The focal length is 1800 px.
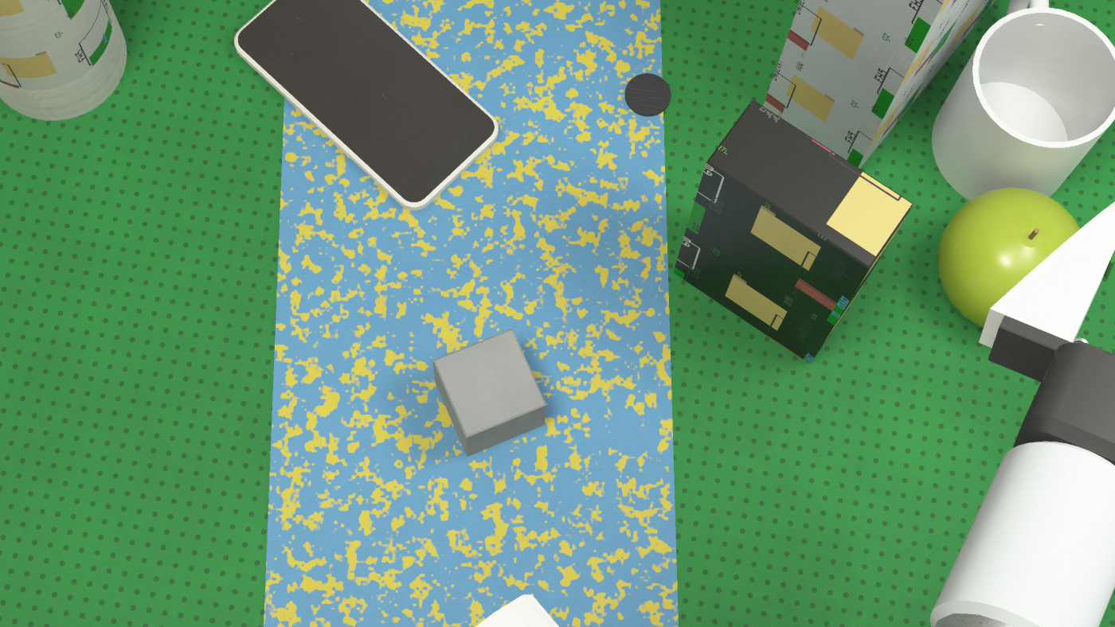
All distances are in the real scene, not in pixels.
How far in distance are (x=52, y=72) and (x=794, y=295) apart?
396 mm

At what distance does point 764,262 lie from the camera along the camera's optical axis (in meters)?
0.876

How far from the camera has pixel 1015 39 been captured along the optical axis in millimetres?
952

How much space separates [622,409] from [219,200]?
0.244 m

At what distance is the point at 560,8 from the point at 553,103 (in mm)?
59

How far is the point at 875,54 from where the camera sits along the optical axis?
0.866 meters

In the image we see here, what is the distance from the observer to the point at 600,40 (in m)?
1.007

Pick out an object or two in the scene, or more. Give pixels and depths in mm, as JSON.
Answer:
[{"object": "coin", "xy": [647, 95], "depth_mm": 996}, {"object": "cube", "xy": [490, 392], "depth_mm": 899}]

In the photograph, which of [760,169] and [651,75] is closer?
[760,169]

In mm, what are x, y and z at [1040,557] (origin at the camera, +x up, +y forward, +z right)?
(-80, 592, 159)

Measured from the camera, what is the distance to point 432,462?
0.932 metres

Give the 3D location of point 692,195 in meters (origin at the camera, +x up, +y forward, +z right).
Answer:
(0.064, 0.982, 0.073)

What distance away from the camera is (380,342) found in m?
0.950

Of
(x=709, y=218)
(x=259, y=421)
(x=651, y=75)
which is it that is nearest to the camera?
(x=709, y=218)

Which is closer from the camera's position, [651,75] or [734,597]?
[734,597]

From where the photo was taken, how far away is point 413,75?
988mm

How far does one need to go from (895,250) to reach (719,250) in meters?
0.129

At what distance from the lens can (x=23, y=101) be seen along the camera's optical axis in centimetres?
96.1
